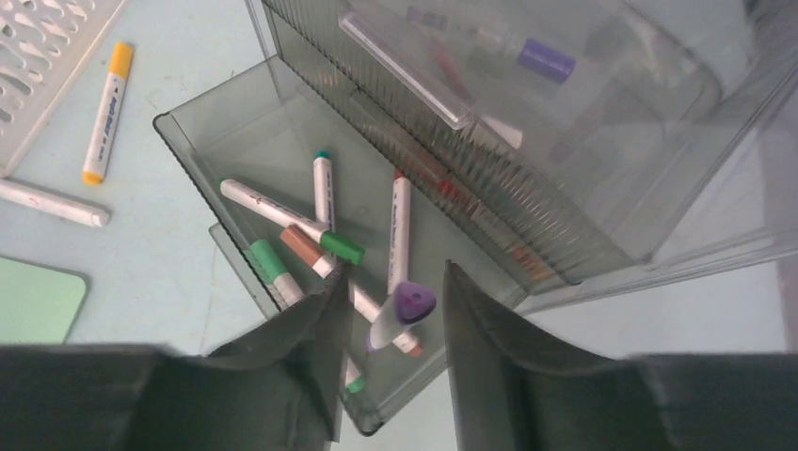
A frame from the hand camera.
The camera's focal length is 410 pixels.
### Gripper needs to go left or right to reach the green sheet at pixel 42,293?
Left, I think.

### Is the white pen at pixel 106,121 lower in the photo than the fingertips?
No.

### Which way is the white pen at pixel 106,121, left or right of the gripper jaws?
My answer: left.

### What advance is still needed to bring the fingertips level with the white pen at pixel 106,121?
Around 6.9 inches forward.

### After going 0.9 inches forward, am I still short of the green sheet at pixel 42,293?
Yes.

